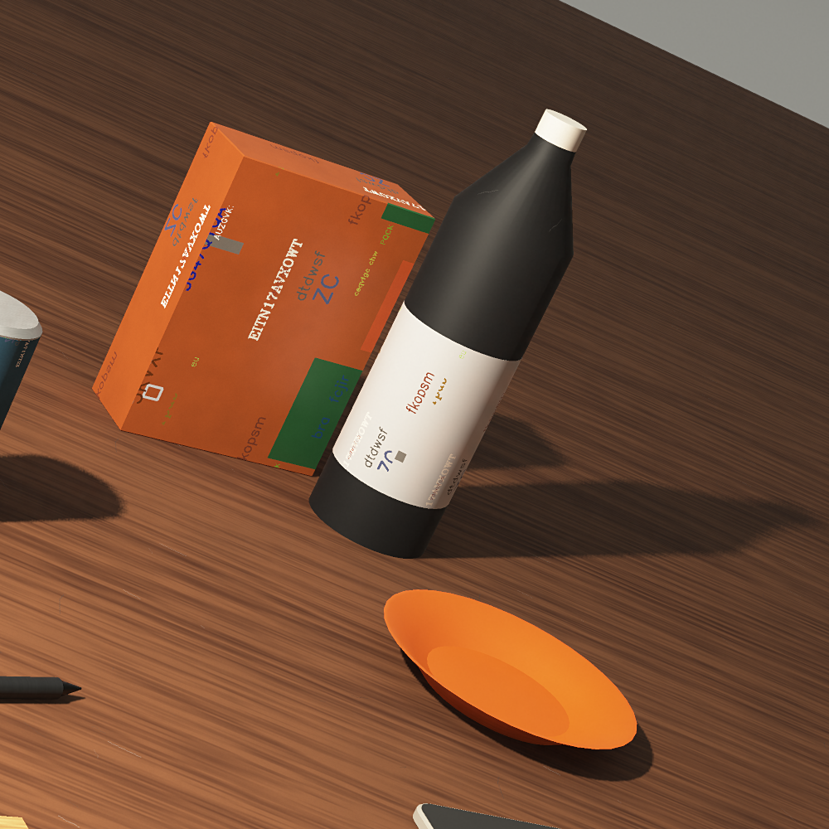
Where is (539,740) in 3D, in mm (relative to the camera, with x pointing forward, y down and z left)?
(1319, 192, -73)

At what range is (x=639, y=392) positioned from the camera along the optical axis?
2.244 metres

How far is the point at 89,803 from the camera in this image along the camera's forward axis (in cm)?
104.1

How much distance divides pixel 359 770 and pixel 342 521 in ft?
1.083

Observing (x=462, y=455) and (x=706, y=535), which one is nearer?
(x=462, y=455)

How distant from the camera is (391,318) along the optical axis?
6.807ft

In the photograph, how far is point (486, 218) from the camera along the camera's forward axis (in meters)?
1.444

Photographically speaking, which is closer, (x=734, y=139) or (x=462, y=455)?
(x=462, y=455)

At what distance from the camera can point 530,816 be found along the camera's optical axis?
1.240m

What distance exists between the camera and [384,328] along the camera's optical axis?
2.031 meters

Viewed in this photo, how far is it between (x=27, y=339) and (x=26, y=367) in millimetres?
24

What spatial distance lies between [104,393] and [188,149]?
33.09 inches

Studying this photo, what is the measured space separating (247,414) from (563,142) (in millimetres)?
288

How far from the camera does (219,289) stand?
1.479 metres

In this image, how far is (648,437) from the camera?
82.70 inches

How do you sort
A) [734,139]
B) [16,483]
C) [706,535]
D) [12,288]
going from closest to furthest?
[16,483]
[12,288]
[706,535]
[734,139]

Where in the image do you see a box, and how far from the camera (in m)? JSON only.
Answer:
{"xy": [260, 302], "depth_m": 1.498}

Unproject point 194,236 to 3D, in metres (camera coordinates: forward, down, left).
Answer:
(1.471, -0.117, 0.145)
